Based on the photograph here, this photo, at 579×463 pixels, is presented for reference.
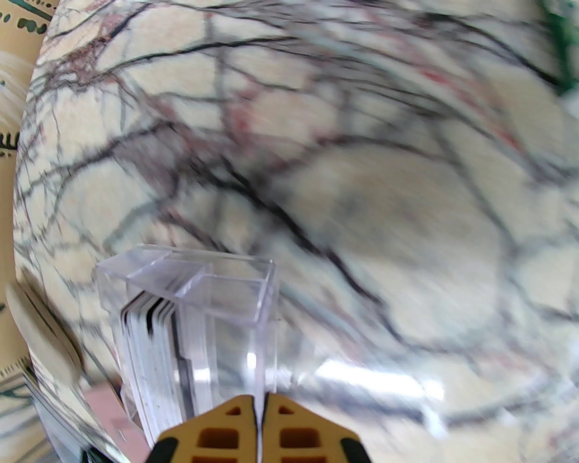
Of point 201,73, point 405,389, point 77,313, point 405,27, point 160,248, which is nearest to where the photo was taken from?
point 405,27

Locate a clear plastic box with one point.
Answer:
(217, 307)

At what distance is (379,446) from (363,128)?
19.4 cm

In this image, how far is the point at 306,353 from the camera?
161 mm

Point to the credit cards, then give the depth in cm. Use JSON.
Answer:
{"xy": [151, 357], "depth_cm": 9.2}

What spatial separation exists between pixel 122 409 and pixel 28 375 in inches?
14.35

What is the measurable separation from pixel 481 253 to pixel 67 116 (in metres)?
0.336

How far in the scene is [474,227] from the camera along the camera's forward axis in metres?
0.121

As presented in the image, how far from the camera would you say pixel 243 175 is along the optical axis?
164 mm

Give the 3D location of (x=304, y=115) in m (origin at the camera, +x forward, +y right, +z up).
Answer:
(0.148, 0.022, 0.061)

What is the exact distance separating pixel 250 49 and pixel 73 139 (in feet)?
0.583

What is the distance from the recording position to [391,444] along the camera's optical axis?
145 millimetres

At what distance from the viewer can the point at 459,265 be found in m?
0.126

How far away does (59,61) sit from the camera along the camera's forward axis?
0.233 m

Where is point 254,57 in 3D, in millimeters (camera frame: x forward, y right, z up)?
(153, -4, 102)

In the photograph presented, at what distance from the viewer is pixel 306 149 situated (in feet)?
0.491

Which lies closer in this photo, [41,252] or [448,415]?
[448,415]

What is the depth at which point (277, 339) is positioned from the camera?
0.547ft

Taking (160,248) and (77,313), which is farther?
(77,313)
